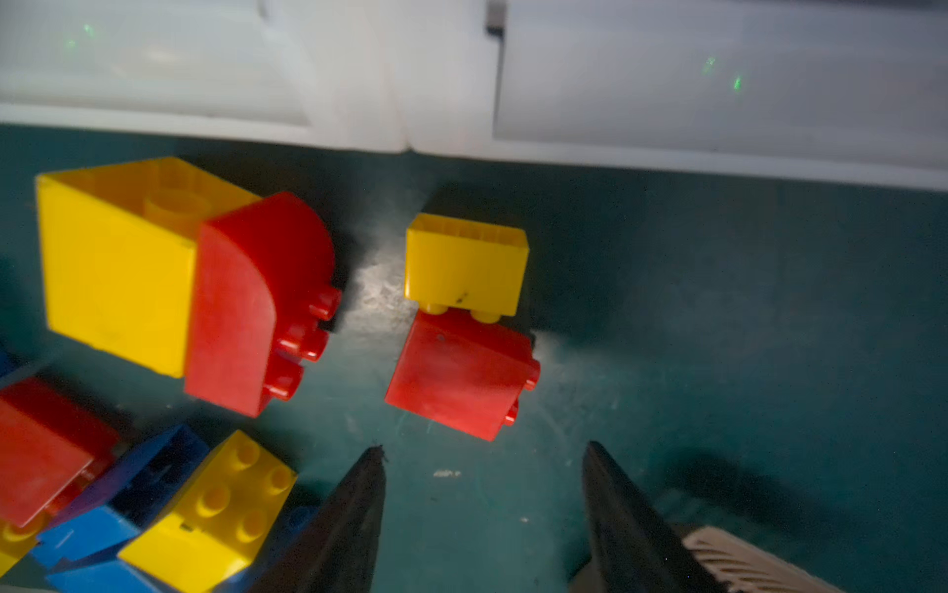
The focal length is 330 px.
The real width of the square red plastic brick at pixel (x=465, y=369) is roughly 38mm.
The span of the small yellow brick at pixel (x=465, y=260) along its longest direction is 32mm.
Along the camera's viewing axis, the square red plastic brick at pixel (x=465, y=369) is 101mm out.
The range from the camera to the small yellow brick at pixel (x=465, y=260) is 89mm.
